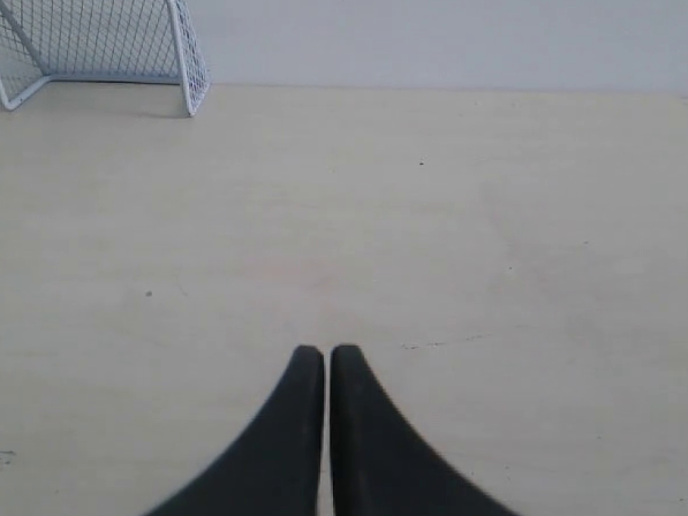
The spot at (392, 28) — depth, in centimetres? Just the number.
59.7
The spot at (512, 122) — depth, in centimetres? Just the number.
58.3
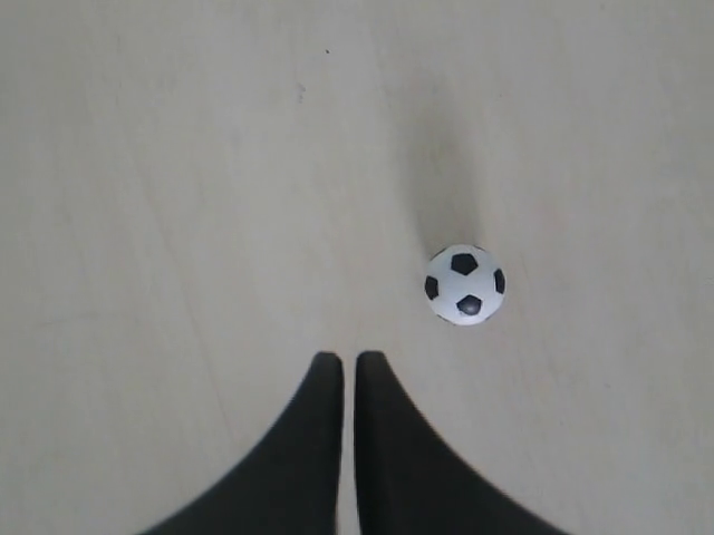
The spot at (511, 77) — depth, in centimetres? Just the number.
25.8
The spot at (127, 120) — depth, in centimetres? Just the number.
27.4
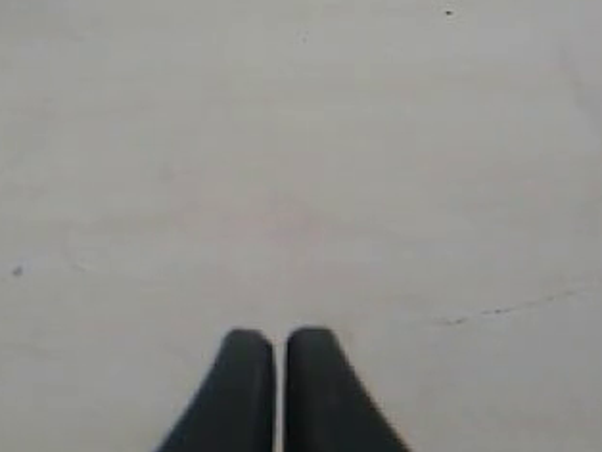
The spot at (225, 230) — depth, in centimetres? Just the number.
39.6
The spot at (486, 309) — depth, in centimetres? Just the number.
35.2
